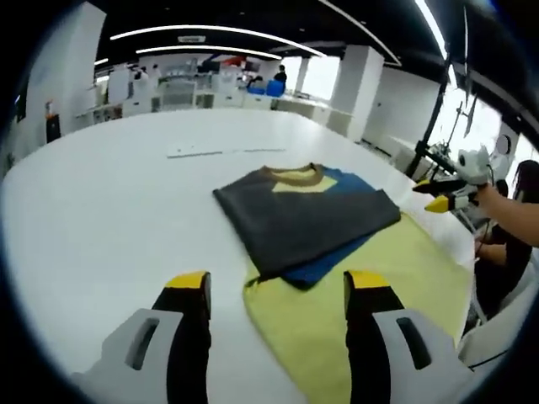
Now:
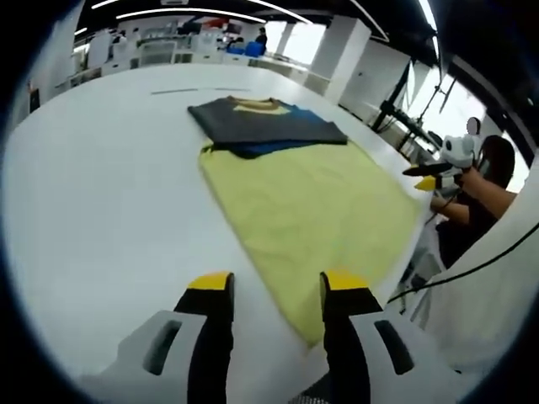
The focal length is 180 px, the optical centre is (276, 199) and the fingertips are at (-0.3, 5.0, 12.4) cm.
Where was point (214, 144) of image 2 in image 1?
[261, 274]
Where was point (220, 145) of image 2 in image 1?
[270, 274]
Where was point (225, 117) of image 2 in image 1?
[265, 208]
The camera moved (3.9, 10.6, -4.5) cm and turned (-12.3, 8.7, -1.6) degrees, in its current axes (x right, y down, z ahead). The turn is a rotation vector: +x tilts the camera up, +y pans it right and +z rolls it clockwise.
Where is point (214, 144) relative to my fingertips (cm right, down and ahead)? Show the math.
Same point in image 1: (261, 274)
Lens distortion: too large to triangulate
Depth ~ 21.7 cm
Right of the camera ~ -8.1 cm
Down from the camera ~ -7.1 cm
From the fingertips = (right, down, depth) - fingertips = (-8.1, -7.1, 21.7) - (-0.3, 5.0, 12.4) = (-7.8, -12.1, 9.3) cm
Between the fingers? no
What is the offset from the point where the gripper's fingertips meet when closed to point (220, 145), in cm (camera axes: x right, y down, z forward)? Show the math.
Same point in image 1: (270, 274)
Lens distortion: too large to triangulate
Depth ~ 22.1 cm
Right of the camera ~ -7.4 cm
Down from the camera ~ -7.1 cm
From the fingertips = (right, down, depth) - fingertips = (-7.4, -7.1, 22.1) - (-0.3, 5.0, 12.4) = (-7.1, -12.1, 9.7) cm
Between the fingers? no
